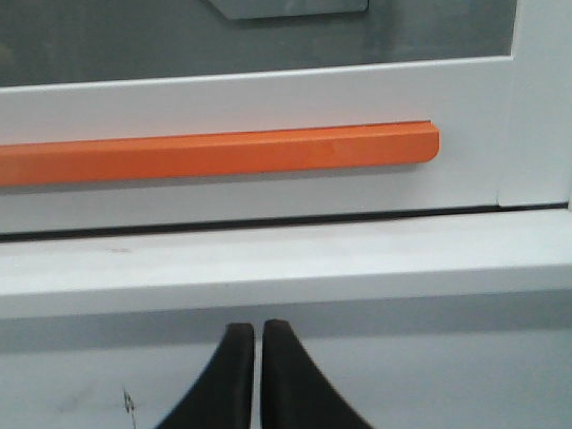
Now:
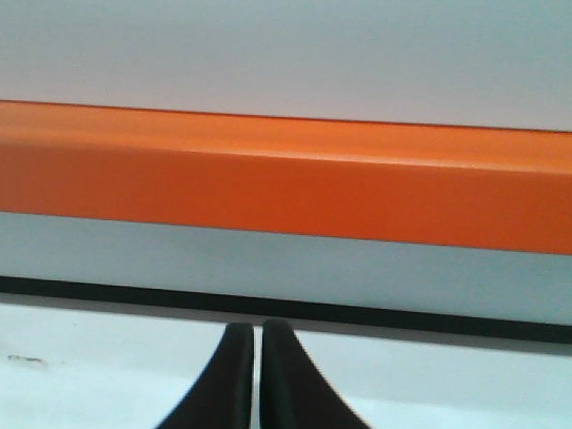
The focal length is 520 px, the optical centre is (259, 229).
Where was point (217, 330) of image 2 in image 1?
[179, 245]
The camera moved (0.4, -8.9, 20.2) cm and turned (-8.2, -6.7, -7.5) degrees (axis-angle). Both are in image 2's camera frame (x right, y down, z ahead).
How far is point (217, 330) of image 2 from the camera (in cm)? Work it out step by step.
Same point in image 1: (179, 245)
Lens distortion: small
With the camera's turn undone = (179, 245) rotated by (8.2, 6.7, 7.5) degrees = (243, 164)
Parallax in y = 164 - 330 = -166 px
Pixels from centre = 164 - 229 = -65 px
Depth = (focal length * move down - pixels from centre * move ahead) / parallax = (520 * (-8.9) - (-65) * 20.2) / (-166) = (-4628 - (-1313)) / (-166) = -3315 / (-166) = 20.0 cm
